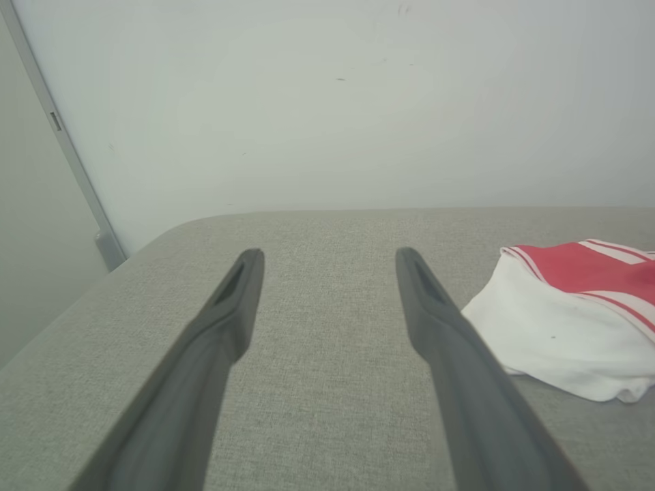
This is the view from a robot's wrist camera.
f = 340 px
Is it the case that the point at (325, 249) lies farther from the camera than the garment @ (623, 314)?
Yes
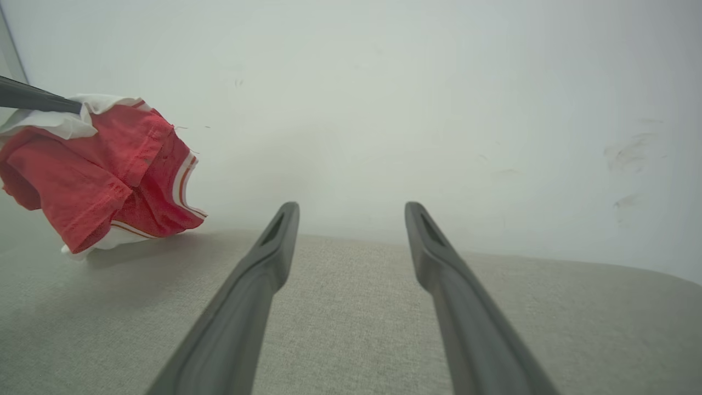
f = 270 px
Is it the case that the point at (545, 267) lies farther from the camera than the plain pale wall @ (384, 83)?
No
